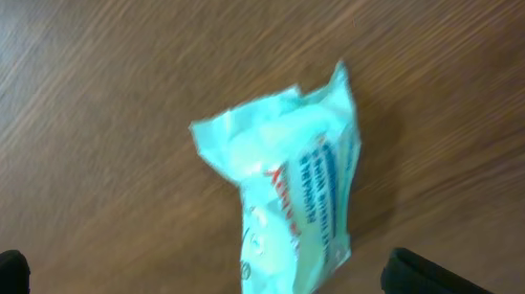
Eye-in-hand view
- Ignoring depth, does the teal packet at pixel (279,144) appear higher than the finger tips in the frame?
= yes
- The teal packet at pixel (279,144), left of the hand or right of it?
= right
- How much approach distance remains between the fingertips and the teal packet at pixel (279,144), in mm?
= 52
